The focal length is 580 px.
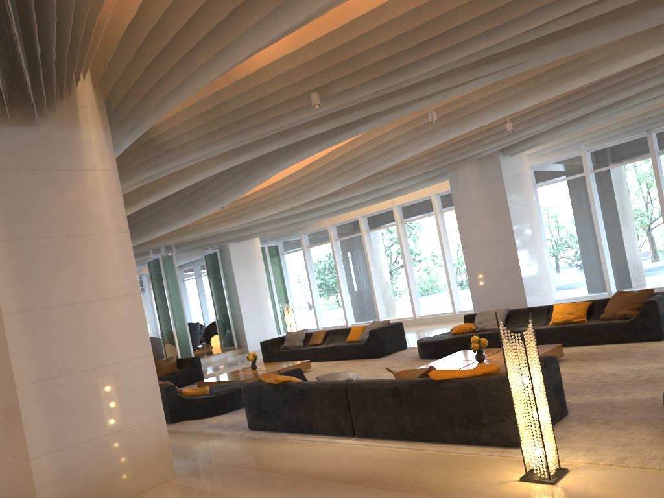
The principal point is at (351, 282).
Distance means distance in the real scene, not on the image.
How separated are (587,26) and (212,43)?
3.63 m

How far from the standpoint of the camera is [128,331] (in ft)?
18.4

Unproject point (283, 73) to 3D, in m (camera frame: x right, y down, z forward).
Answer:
(-0.72, -2.20, 6.07)

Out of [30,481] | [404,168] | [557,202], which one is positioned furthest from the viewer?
[557,202]

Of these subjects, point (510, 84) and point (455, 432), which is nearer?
point (455, 432)

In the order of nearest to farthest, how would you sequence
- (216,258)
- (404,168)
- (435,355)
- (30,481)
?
(30,481) → (435,355) → (404,168) → (216,258)

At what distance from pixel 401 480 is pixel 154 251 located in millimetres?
14956

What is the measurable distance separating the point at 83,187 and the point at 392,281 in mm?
12400

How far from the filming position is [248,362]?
1508 centimetres

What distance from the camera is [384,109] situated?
6.73 meters

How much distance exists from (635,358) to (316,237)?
13.2 m

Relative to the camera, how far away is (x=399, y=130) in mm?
9170

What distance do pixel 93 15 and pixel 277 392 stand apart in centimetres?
416

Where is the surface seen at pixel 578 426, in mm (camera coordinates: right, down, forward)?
(1934, 1235, 4904)

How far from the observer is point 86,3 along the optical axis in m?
4.08

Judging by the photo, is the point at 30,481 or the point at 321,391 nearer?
the point at 30,481

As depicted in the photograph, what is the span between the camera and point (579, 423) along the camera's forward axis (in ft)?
16.4

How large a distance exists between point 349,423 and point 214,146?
3735 millimetres

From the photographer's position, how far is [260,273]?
18854 millimetres

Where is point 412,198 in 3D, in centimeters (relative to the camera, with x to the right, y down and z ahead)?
(170, -233, 1609)

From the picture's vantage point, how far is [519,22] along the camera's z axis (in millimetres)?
5150

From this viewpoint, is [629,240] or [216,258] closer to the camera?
[629,240]

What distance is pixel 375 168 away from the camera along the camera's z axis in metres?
10.7
